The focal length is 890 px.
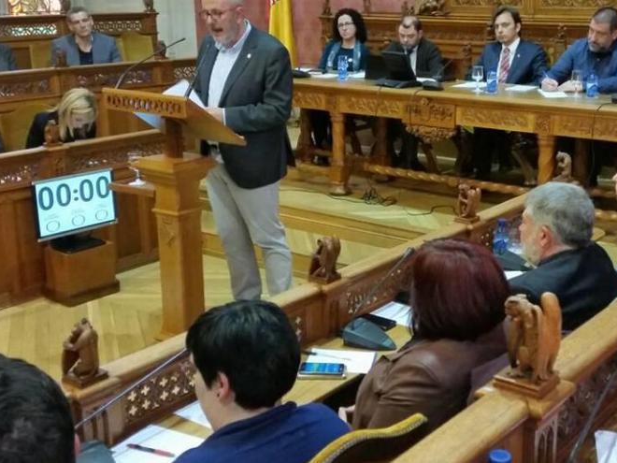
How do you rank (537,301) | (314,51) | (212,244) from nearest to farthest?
(537,301), (212,244), (314,51)

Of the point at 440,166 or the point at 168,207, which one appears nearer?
the point at 168,207

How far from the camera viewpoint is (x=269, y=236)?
379cm

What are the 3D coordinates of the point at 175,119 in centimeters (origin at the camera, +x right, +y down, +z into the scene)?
(-50, -42, 338)

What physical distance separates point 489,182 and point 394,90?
2.76 feet

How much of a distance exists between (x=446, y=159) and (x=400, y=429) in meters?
5.40

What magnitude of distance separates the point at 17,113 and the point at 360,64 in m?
2.54

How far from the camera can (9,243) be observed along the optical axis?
15.1ft

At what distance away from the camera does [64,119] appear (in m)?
5.00

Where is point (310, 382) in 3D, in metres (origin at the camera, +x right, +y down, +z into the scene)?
(0.01, 0.42, 2.48)

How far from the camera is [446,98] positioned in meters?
5.41

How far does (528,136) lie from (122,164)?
260cm

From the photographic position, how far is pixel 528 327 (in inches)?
68.0

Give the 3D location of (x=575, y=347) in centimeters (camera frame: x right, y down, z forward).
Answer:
(60, 26, 199)

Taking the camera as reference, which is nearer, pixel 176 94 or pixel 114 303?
pixel 176 94

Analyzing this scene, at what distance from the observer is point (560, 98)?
515 centimetres

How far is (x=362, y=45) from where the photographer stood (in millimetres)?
6883

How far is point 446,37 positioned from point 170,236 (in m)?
4.88

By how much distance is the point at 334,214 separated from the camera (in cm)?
558

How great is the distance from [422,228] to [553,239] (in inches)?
104

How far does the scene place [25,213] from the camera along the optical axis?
15.3ft

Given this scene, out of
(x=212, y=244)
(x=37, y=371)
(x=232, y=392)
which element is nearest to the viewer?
(x=37, y=371)

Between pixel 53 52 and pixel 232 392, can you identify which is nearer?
pixel 232 392
